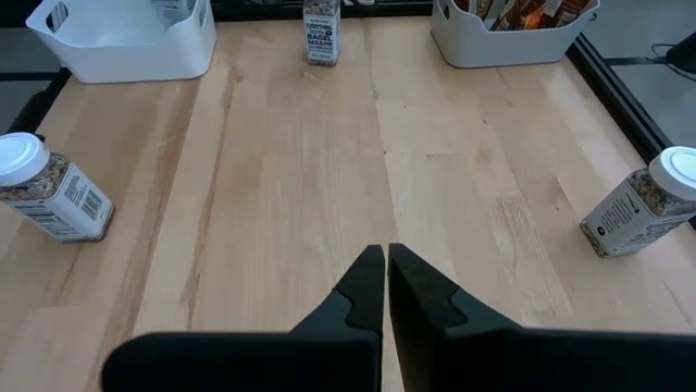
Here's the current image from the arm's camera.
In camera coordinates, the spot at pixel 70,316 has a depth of 0.295 metres.
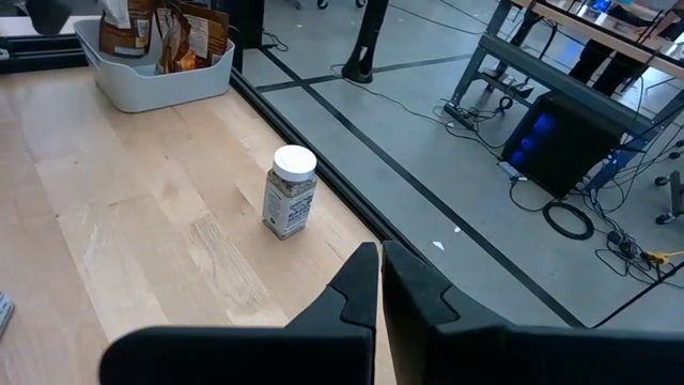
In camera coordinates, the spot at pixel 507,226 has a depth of 1.852 metres.
